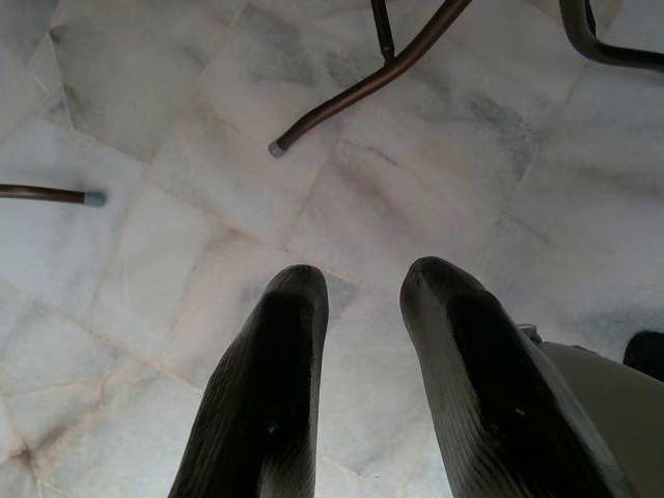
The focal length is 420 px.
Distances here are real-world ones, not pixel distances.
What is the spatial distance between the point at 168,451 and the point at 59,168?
0.545 meters

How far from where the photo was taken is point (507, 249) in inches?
25.28

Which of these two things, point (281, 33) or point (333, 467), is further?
point (281, 33)

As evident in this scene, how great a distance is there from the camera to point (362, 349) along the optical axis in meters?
0.646

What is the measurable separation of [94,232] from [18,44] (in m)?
0.457

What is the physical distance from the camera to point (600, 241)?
24.70 inches

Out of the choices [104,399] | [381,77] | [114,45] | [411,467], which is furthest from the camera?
[114,45]

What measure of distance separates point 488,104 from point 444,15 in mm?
264

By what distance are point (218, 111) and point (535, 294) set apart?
23.66 inches

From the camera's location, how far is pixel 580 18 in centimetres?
44.3

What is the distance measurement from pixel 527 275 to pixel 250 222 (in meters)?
0.443

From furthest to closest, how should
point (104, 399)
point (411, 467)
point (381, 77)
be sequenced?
point (104, 399), point (411, 467), point (381, 77)

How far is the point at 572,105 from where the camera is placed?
0.661 metres

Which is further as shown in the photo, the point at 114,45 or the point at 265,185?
the point at 114,45

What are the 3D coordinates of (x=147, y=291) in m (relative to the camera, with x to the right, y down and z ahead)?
(-0.320, 0.068, 0.708)

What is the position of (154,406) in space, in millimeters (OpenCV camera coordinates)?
(-298, 253, 682)

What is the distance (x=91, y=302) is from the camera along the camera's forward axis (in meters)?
0.719

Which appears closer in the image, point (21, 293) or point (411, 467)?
point (411, 467)

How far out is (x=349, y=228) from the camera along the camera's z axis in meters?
0.677

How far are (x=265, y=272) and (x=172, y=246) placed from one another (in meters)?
0.169

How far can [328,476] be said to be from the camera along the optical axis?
2.053ft

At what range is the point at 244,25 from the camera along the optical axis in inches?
29.66

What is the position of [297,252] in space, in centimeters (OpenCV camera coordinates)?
(-6.4, 0.4, 68.2)
